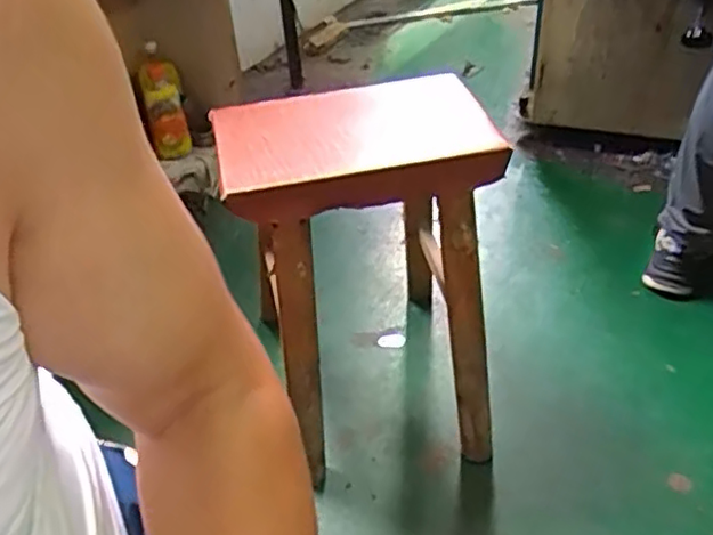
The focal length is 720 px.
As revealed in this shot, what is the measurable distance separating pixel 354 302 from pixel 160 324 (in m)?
1.171

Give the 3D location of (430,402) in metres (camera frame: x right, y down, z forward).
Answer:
(0.131, 0.237, 1.262)

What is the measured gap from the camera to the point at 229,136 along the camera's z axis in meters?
0.961

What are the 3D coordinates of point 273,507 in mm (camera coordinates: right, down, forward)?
(-41, 119, 357)

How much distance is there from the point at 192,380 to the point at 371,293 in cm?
115.5

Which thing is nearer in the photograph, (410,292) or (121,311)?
(121,311)

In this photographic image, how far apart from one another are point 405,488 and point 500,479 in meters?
0.147

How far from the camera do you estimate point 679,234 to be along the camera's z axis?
1376 mm

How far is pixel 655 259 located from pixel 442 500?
68.2 centimetres

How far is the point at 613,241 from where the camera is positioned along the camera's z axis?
159.4 cm

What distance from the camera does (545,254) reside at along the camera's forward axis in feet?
5.011

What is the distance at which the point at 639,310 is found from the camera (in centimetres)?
138.3

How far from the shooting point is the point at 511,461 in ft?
3.698

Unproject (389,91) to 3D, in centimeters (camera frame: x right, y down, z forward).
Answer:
(5.0, -26.4, 107.5)

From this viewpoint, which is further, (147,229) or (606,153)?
(606,153)

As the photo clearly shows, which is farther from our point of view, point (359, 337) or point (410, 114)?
point (359, 337)

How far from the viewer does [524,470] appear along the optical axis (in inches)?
43.94

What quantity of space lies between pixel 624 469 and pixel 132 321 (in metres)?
0.994

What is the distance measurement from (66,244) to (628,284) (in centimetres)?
135.7

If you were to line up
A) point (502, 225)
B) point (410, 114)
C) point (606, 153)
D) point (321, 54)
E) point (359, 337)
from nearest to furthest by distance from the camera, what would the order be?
point (410, 114), point (359, 337), point (502, 225), point (606, 153), point (321, 54)

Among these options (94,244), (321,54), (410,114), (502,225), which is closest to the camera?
(94,244)

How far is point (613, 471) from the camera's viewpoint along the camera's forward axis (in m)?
1.102

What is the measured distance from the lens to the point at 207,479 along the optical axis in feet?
1.170
